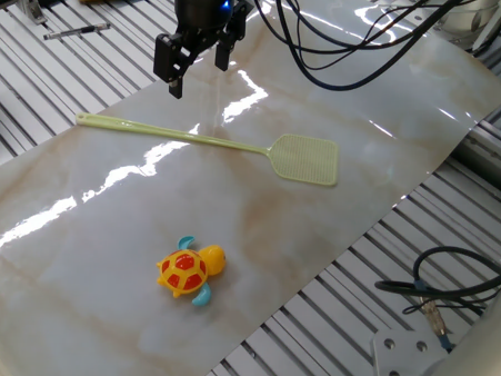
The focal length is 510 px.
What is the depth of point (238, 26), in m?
0.711
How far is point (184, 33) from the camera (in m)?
0.646
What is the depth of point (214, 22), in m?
0.630
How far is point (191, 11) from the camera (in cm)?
62.0
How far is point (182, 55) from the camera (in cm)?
67.4
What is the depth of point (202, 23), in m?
0.628
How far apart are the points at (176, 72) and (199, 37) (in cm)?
5.5
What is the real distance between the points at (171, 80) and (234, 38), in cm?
11.6
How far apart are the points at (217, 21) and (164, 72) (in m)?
0.092
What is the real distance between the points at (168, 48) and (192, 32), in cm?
4.1
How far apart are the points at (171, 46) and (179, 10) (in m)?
0.044
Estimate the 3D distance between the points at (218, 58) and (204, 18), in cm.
13.6
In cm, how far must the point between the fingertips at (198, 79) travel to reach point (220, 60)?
4.5
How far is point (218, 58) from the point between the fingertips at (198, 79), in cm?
4.5
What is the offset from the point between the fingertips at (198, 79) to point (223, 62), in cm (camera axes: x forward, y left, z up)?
0.5, -3.7, 2.5
